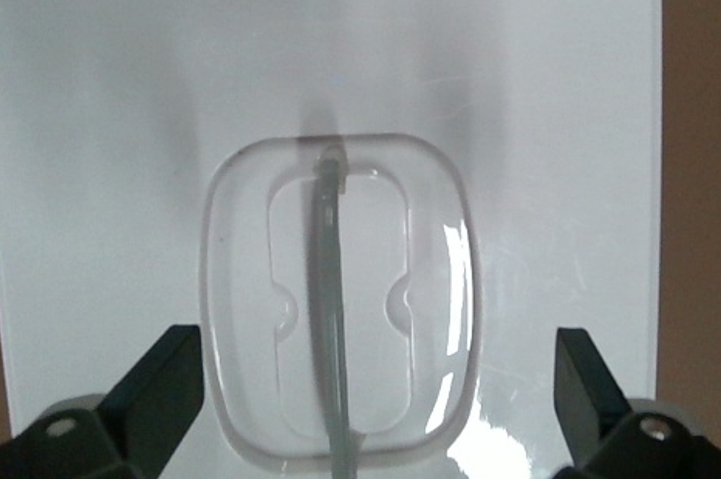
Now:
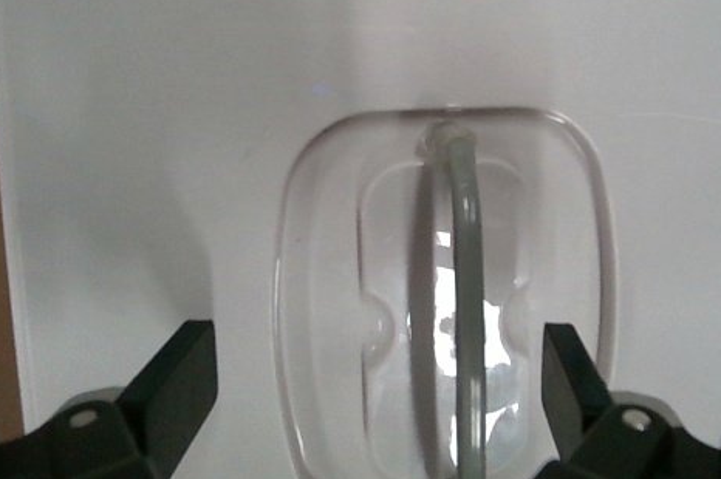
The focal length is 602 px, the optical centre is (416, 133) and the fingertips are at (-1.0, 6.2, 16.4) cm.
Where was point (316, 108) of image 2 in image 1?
[230, 136]
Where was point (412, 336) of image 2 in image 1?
[311, 316]
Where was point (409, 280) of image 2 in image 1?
[308, 272]
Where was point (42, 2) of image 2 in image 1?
[14, 55]
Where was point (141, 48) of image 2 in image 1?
[90, 91]
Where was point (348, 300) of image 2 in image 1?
[262, 287]
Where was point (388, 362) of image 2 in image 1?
[294, 338]
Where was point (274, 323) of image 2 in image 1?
[202, 305]
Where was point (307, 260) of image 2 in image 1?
[228, 255]
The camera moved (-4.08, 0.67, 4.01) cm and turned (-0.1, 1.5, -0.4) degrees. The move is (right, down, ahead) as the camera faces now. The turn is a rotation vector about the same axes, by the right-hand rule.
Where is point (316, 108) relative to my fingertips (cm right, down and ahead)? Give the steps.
Match in image 1: (230, 136)
Lens distortion: small
Corrected for the turn = (230, 136) rotated by (0.1, -1.5, 0.4) degrees = (213, 134)
Disparity in x = 213 - 316 = -103 px
Pixels from centre = 213 - 416 = -203 px
Depth = (focal length * move right - pixels from centre * move ahead) / disparity = (602 * (-4.08) - (-203) * 4.01) / (-103) = (-2456.16 - (-814.03)) / (-103) = -1642.13 / (-103) = 15.9 cm
Right of the camera = (x - centre x) * depth / focal length = (316 - 416) * 15.9 / 602 = -2.6 cm
Down from the camera = (y - centre y) * depth / focal length = (108 - 133) * 15.9 / 602 = -0.7 cm
Offset = (right, down, depth) - fingertips = (-2.6, -0.7, 15.9) - (-1.0, 6.2, 16.4) = (-1.6, -6.9, -0.5) cm
Would closing now pinch that exact spot? no
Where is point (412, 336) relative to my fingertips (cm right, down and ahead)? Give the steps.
Match in image 1: (311, 316)
Lens distortion: small
Corrected for the turn = (311, 316) rotated by (0.1, -1.5, 0.4) degrees = (293, 315)
Disparity in x = 293 - 412 = -119 px
Pixels from centre = 293 - 416 = -123 px
Depth = (focal length * move right - pixels from centre * move ahead) / disparity = (602 * (-4.08) - (-123) * 4.01) / (-119) = (-2456.16 - (-493.23)) / (-119) = -1962.93 / (-119) = 16.5 cm
Right of the camera = (x - centre x) * depth / focal length = (412 - 416) * 16.5 / 602 = -0.1 cm
Down from the camera = (y - centre y) * depth / focal length = (336 - 133) * 16.5 / 602 = 5.6 cm
Offset = (right, down, depth) - fingertips = (-0.1, 5.6, 16.5) - (-1.0, 6.2, 16.4) = (0.9, -0.6, 0.1) cm
Would closing now pinch that exact spot? yes
